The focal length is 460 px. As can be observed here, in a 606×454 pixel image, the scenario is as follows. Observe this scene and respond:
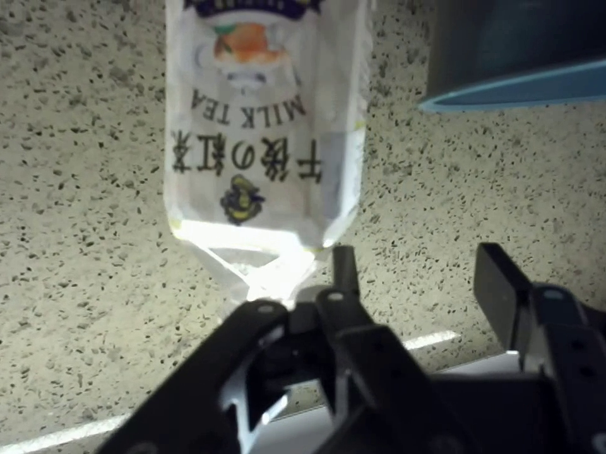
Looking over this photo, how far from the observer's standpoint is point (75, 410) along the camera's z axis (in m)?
0.259

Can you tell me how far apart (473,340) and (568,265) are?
96mm

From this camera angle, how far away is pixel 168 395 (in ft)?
0.295

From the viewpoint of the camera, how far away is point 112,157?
0.247 m

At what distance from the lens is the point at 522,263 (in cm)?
33.0

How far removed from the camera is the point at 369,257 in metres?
0.302

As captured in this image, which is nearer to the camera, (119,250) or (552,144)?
(119,250)

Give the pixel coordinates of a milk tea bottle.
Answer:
(255, 127)

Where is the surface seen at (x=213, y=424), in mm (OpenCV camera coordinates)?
(-16, 35, 84)

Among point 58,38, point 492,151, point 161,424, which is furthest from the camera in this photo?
point 492,151

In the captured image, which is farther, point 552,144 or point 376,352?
point 552,144

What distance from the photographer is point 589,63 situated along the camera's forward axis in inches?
3.98

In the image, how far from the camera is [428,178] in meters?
0.305

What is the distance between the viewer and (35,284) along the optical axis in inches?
9.66

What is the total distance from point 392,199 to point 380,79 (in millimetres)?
77

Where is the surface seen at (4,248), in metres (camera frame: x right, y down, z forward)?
(-0.147, 0.011, 0.240)

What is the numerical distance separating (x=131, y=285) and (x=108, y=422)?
7.9 cm

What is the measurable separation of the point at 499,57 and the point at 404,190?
0.179 meters
